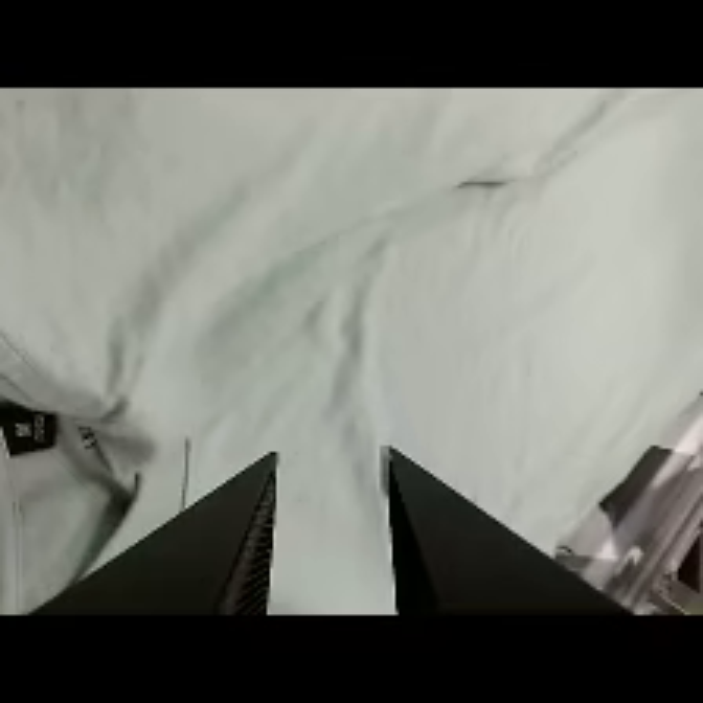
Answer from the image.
Is it the surface at (x=585, y=142) or the surface at (x=397, y=403) that's farther from the camera? Answer in JSON. -> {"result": "surface at (x=585, y=142)"}
Is it the surface at (x=594, y=127) or the surface at (x=290, y=575) that's farther from the camera? Answer in JSON. -> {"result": "surface at (x=594, y=127)"}
Is it the surface at (x=478, y=233) or the surface at (x=535, y=484) that's farther from the camera? Answer in JSON. -> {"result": "surface at (x=535, y=484)"}
